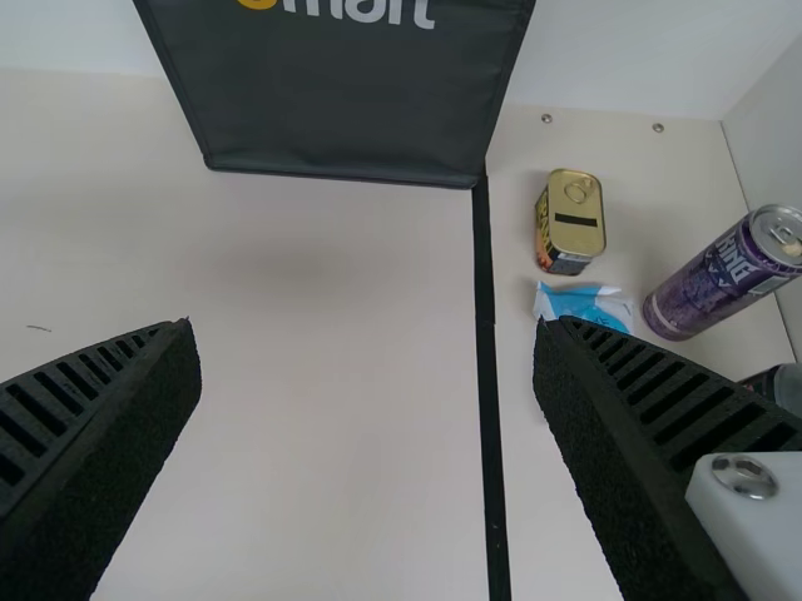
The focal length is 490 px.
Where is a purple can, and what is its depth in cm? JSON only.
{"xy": [756, 257], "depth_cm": 35.4}
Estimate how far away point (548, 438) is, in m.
0.43
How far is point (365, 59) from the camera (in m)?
0.40
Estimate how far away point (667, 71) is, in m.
0.55
